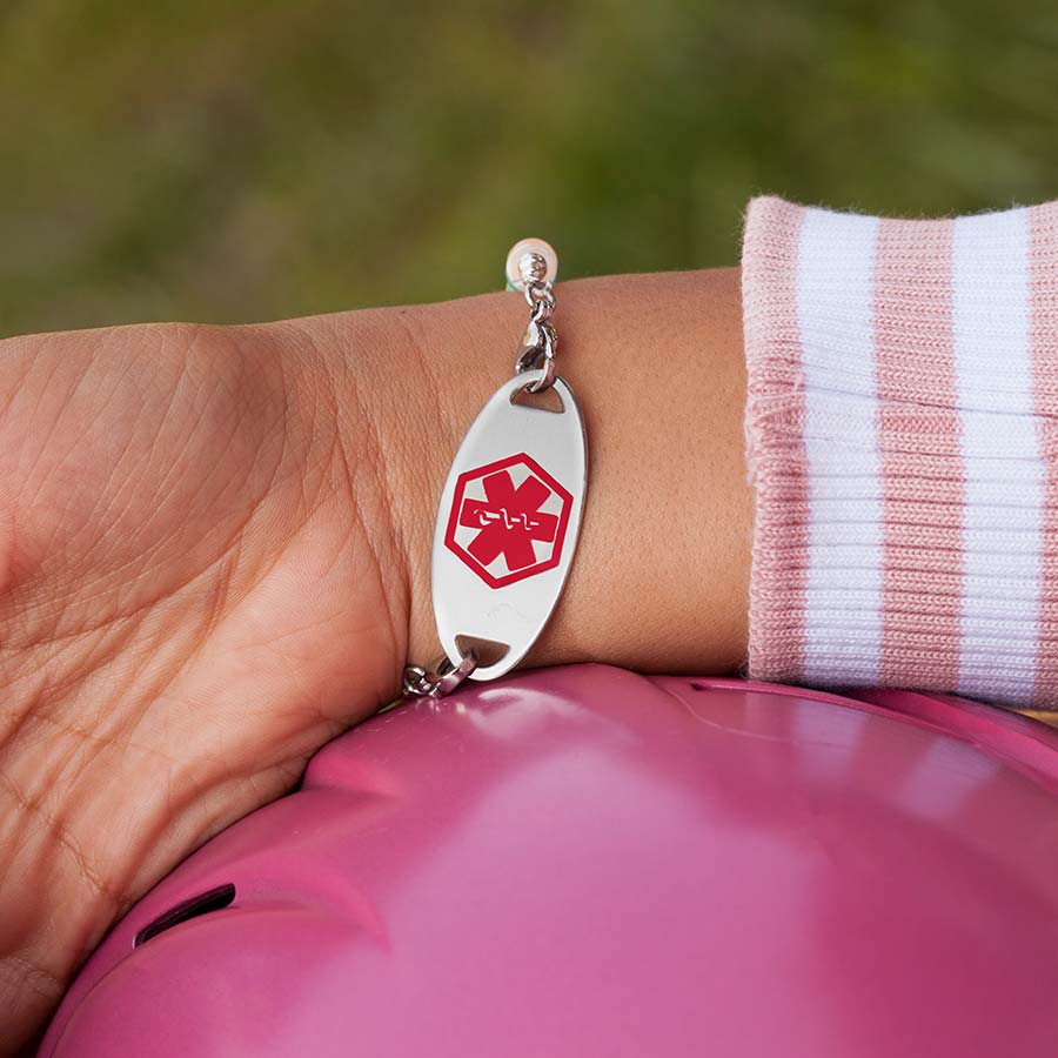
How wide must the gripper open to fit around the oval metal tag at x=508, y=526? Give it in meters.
Maybe 0.017 m.
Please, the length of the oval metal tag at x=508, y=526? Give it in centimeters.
Roughly 3.9 cm at its longest.
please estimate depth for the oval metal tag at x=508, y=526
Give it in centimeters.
I'd say 25.6 cm.
